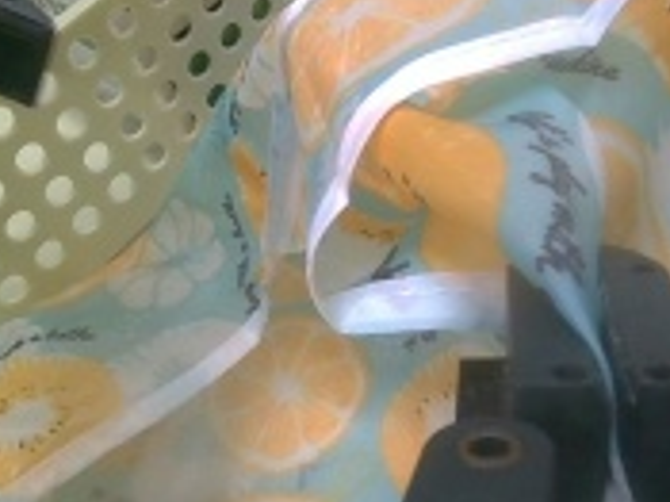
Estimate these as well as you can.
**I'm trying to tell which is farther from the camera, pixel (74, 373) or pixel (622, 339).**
Pixel (74, 373)

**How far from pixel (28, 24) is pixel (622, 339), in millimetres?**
Approx. 157 millimetres

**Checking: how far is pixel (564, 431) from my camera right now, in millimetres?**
Approx. 78 millimetres

